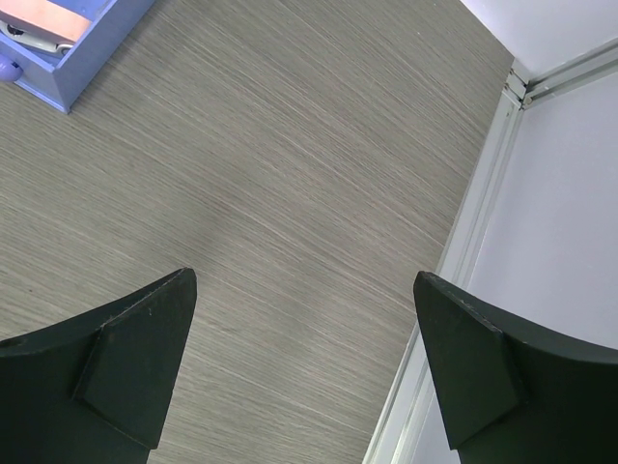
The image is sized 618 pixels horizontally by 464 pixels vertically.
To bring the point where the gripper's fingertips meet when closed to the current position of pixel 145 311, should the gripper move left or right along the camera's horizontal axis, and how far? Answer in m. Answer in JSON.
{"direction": "left", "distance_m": 0.043}

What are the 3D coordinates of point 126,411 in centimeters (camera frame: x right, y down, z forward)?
(-4.6, 4.5, 9.4)

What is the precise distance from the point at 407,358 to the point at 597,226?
0.846ft

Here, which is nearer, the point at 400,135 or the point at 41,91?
the point at 41,91

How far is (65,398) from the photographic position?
0.232 ft

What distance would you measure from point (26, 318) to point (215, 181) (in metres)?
0.182

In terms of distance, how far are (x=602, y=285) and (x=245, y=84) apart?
0.415 m

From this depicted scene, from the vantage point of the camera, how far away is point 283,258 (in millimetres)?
371

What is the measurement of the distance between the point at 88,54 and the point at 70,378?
28.1 centimetres

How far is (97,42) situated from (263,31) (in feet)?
0.549

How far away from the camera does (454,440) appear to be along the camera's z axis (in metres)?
0.107

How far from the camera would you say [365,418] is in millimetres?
392

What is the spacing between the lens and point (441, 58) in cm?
48.9

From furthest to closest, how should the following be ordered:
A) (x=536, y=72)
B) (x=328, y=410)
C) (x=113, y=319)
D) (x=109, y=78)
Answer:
(x=536, y=72)
(x=328, y=410)
(x=109, y=78)
(x=113, y=319)

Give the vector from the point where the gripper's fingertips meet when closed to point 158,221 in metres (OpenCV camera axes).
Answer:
(-0.128, -0.026, 0.176)

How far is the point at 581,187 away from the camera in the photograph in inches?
17.97

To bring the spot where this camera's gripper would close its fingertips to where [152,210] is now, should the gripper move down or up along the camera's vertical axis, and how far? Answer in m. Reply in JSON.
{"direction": "up", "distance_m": 0.036}

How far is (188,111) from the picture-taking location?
1.134ft

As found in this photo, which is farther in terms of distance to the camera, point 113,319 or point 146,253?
point 146,253

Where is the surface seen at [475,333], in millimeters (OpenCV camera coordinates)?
(41, 25, 94)

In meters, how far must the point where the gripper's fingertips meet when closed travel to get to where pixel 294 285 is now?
0.226

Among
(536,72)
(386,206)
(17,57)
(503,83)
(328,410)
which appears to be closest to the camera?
(17,57)

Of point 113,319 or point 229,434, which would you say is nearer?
point 113,319

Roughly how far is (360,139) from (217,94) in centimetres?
16.1

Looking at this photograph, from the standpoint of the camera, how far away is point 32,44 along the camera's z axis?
0.286 metres

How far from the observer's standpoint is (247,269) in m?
0.355

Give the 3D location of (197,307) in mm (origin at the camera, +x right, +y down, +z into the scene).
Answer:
(-99, 67, 332)
